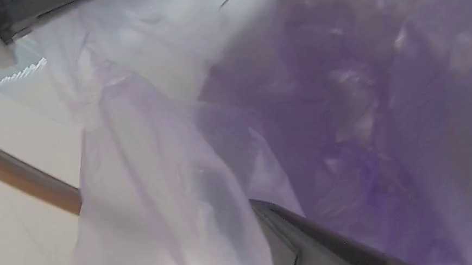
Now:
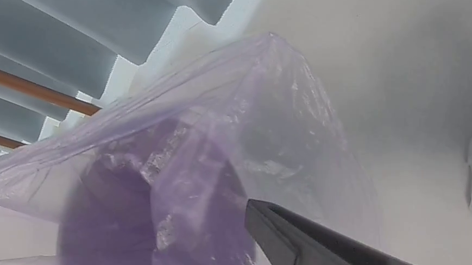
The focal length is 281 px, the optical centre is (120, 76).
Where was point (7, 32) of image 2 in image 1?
out of view
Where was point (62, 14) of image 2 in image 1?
out of view
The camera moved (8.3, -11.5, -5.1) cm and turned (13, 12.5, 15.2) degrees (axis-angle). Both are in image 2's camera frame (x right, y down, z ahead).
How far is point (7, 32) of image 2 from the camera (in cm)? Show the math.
In image 1: out of view, so can't triangulate
Depth ≈ 59.8 cm
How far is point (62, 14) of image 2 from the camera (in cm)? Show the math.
In image 1: out of view, so can't triangulate
Depth ≈ 51.8 cm
